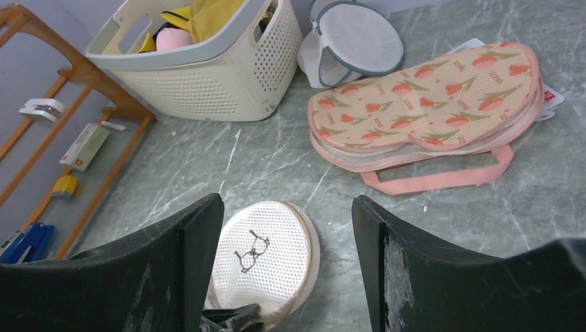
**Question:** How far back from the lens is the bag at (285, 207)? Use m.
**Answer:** 0.409 m

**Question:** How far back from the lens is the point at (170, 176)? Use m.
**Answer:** 0.604 m

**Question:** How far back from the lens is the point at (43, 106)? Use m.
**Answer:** 0.557 m

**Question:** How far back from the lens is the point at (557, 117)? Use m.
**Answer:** 0.387 m

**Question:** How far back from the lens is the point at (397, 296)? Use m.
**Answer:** 0.080 m

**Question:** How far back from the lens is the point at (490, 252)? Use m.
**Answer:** 0.340 m

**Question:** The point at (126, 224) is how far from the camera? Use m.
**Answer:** 0.581 m

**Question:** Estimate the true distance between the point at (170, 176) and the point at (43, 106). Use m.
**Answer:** 0.261 m

